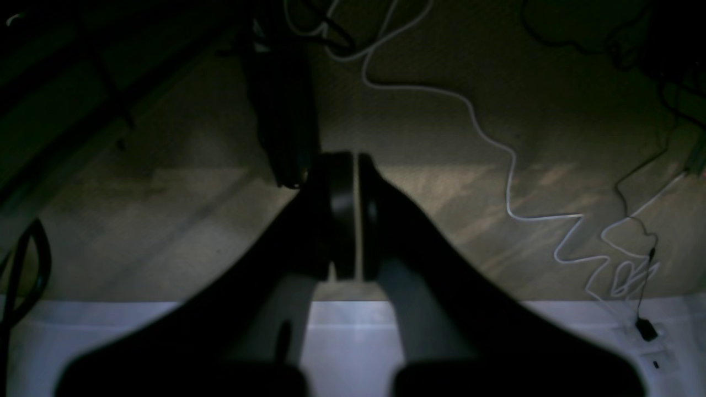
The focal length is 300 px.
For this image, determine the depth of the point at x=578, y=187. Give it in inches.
Approx. 28 inches
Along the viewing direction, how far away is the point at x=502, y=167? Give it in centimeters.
Approx. 67 centimeters
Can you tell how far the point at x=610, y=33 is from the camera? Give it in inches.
Approx. 20 inches
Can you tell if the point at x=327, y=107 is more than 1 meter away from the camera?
No
